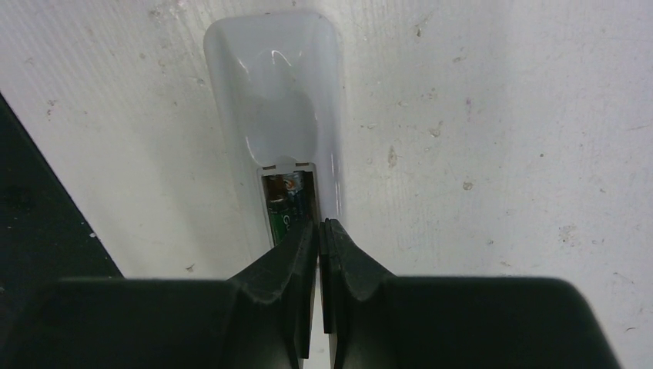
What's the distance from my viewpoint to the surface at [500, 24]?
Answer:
approx. 13.7 centimeters
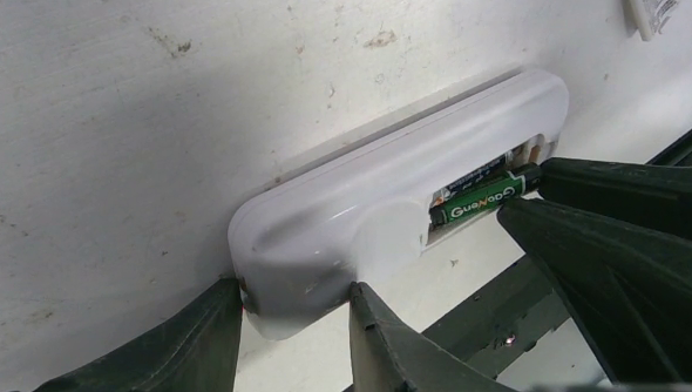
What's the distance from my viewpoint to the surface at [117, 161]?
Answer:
approx. 10.7 centimeters
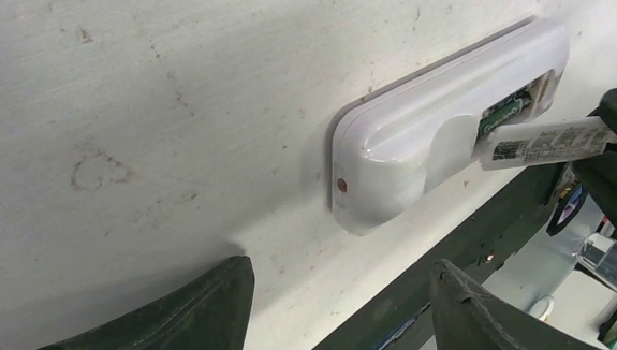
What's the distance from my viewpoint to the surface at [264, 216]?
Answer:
approx. 14.9 centimeters
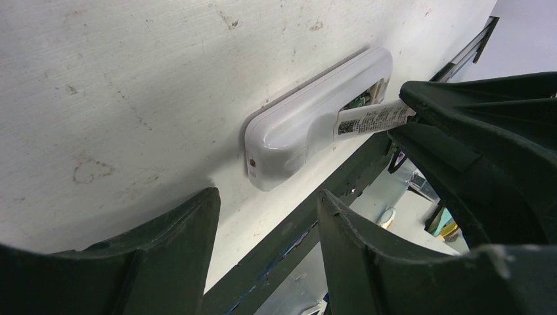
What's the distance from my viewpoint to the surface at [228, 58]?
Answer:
approx. 11.4 centimeters
